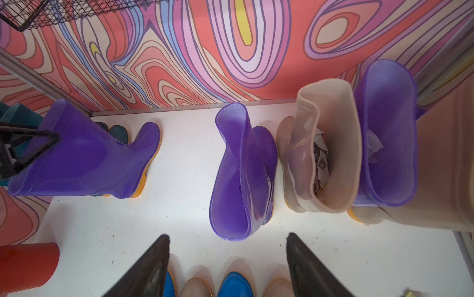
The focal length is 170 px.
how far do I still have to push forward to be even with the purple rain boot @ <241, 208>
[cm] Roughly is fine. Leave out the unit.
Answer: 7
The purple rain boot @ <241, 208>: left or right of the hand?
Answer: right
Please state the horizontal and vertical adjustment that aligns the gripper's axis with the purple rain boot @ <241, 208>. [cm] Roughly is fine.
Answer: right by 1, down by 5
